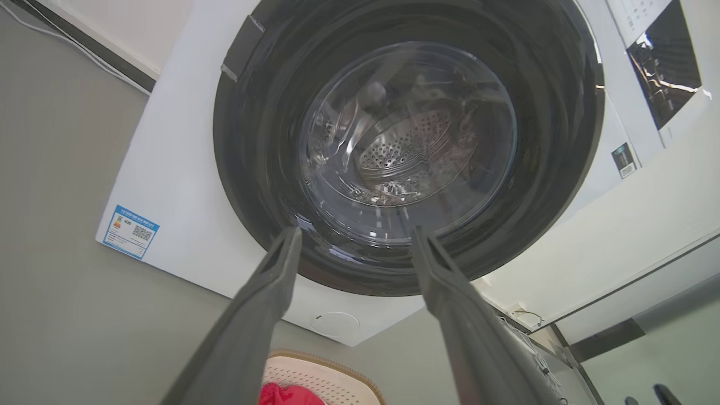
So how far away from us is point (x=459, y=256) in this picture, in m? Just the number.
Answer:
0.453
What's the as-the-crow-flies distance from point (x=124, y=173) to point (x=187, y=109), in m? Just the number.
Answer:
0.150
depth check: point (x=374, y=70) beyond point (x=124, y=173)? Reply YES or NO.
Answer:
NO
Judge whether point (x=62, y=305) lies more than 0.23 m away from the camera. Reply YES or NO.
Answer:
YES
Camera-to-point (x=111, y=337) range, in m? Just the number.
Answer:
0.410
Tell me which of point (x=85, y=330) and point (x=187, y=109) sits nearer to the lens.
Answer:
point (x=187, y=109)
